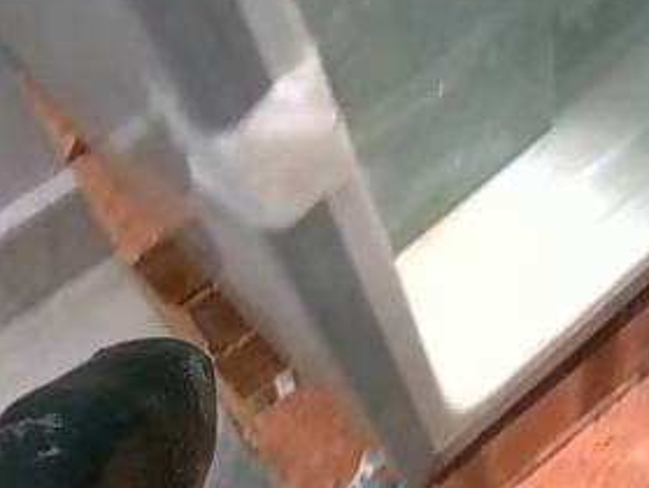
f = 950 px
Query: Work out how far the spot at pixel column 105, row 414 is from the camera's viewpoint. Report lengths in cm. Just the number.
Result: 7.9
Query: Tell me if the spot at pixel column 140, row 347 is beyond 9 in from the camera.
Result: nope
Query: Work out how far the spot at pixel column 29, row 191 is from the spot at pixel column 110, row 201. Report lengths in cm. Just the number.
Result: 21.2
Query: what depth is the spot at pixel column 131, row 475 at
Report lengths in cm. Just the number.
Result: 7.7
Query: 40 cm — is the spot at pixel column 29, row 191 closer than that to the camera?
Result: nope
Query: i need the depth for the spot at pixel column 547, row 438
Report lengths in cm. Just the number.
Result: 46.5
